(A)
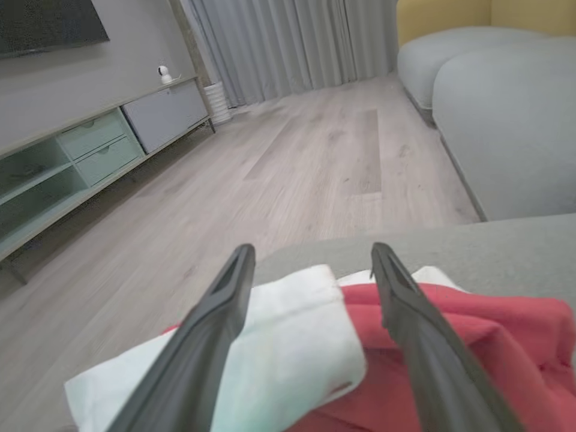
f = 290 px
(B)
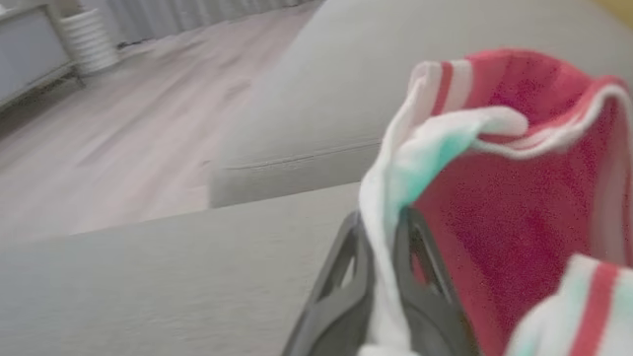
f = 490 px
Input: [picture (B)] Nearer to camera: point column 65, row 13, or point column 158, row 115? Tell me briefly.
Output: Point column 158, row 115, I think.
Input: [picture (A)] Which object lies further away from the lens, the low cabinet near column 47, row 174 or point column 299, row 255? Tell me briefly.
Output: The low cabinet near column 47, row 174 is farther.
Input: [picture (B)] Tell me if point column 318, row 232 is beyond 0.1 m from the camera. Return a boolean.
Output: true
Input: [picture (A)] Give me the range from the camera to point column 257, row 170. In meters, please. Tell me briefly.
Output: Point column 257, row 170 sits about 1.68 m away.
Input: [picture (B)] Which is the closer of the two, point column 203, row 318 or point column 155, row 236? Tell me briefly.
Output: That would be point column 203, row 318.
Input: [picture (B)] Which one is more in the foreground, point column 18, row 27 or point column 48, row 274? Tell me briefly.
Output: Point column 48, row 274, it seems.
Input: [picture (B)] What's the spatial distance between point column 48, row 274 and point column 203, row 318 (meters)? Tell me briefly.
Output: ~0.17 m
